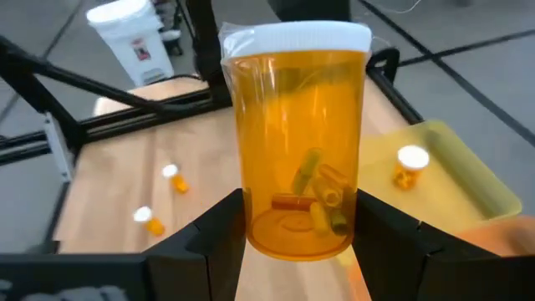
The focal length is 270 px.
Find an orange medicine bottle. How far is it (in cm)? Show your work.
Position in the image: (298, 143)
Edges: (293, 23), (308, 260)
Apparent span = √((308 − 293)² + (260 − 23)²) = 237 px
True span ≈ 6.8 cm
Depth = focal length × true span / apparent span = 270 × 6.8 / 237 = 7.7 cm
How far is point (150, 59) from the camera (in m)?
2.193
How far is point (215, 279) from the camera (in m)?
0.064
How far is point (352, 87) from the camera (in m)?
0.077
